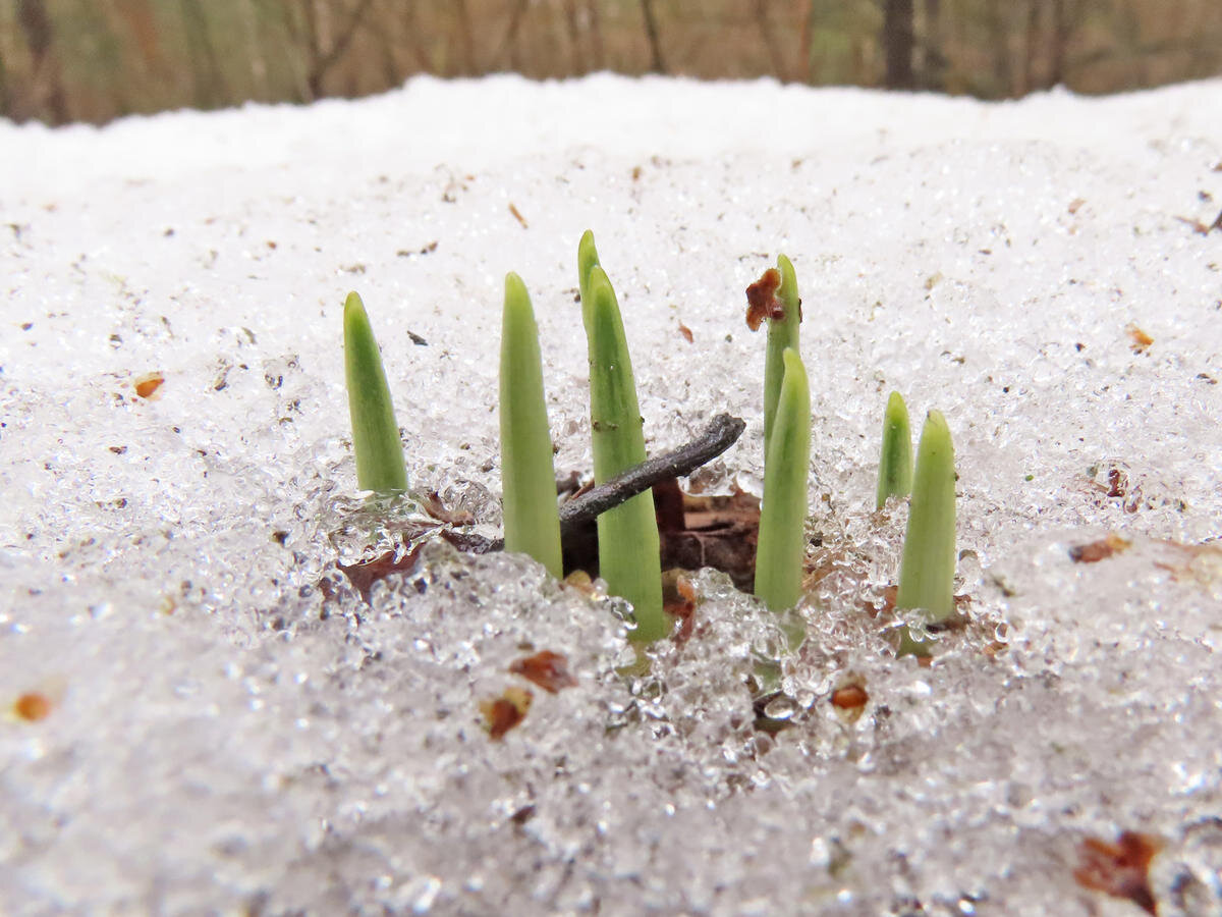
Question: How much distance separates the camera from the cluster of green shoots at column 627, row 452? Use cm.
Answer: That's 14.5cm.

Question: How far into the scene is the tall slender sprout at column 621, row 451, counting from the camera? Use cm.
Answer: It's about 14.4cm away.

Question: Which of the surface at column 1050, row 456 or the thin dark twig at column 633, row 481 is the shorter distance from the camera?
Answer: Should be the thin dark twig at column 633, row 481.

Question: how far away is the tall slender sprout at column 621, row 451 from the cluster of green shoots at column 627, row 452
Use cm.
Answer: 0.1cm

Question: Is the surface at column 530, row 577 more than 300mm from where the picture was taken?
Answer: no

